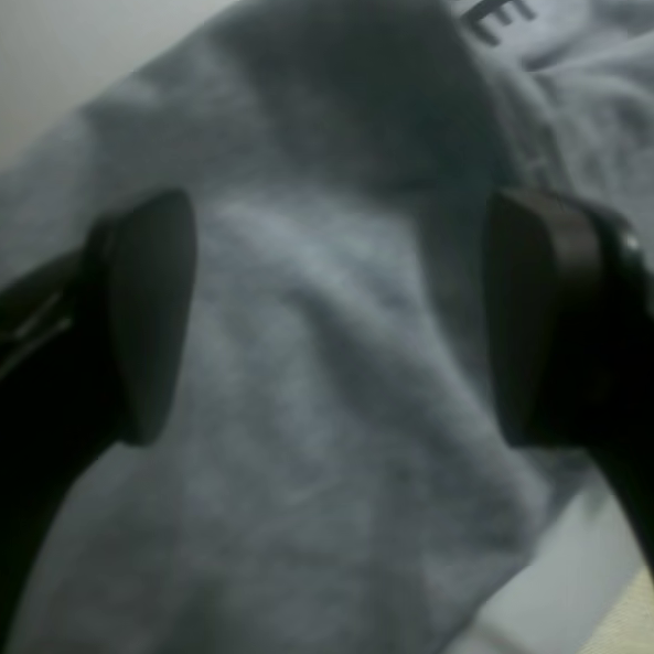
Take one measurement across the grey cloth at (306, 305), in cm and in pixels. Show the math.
Physical span ≈ 19.7 cm
Edges: (142, 69), (499, 583)
Span in the image = √((499 - 142)² + (583 - 69)²) = 626 px
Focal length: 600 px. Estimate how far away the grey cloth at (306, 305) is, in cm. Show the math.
Distance = focal length × physical span / span in the image = 600 × 19.7 / 626 = 18.9 cm
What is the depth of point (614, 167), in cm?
25.1
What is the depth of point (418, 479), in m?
0.191
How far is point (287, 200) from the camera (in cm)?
19.1
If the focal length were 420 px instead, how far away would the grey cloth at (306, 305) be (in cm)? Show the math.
Distance = focal length × physical span / span in the image = 420 × 19.7 / 626 = 13.2 cm
